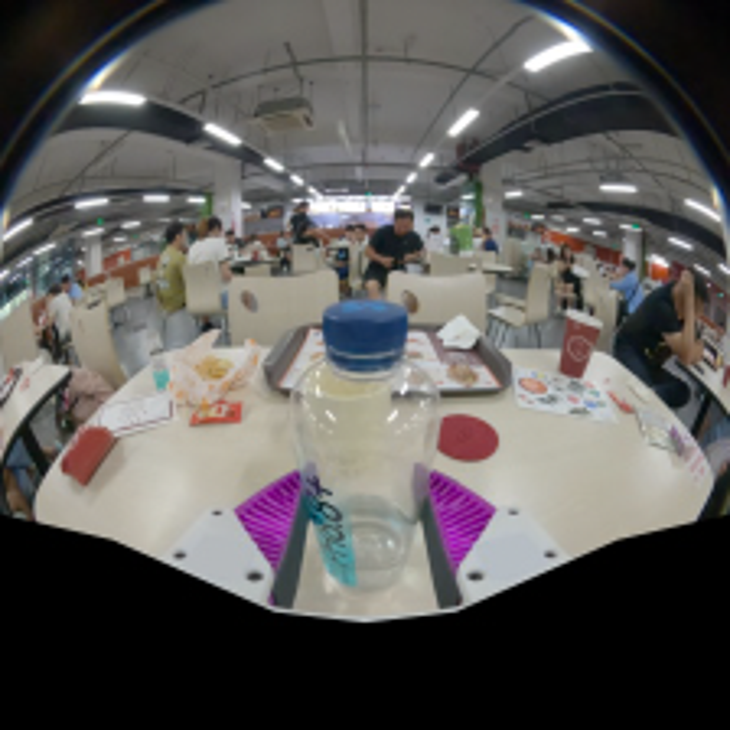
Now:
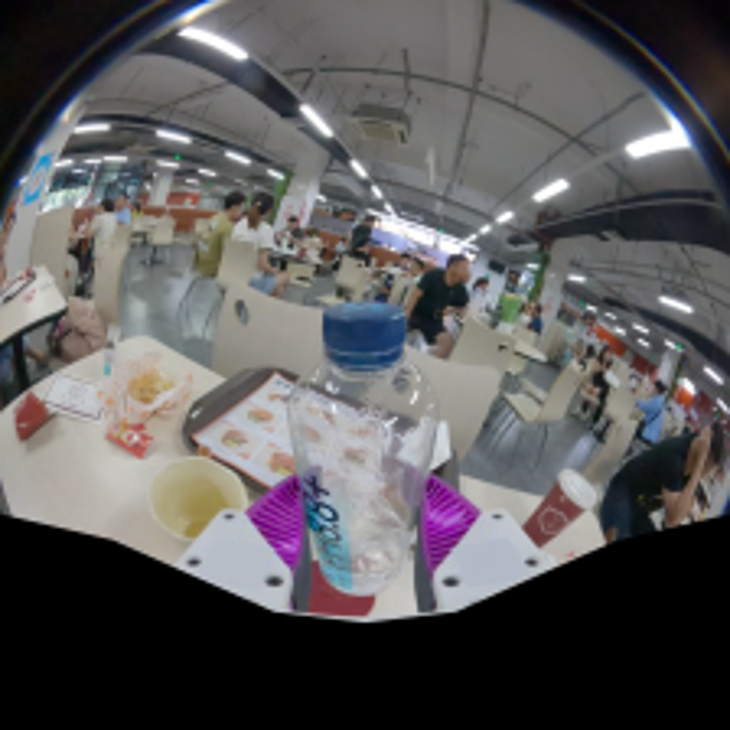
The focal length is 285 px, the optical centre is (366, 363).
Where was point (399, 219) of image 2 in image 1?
[326, 198]
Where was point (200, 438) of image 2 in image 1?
[285, 384]
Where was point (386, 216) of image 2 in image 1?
[312, 199]
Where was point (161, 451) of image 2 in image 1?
[256, 408]
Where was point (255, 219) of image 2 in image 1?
[205, 238]
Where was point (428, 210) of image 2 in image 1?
[351, 179]
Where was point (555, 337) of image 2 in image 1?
[513, 252]
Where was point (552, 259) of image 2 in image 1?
[484, 183]
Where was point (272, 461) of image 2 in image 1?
hidden
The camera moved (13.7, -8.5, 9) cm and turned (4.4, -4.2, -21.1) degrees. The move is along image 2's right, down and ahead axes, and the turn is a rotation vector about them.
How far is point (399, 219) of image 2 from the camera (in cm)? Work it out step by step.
Same point in image 1: (326, 198)
Lens distortion: too large to triangulate
Depth ≈ 659.3 cm
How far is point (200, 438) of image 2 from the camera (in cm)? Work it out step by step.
Same point in image 1: (285, 384)
Lens distortion: too large to triangulate
Depth ≈ 35.6 cm
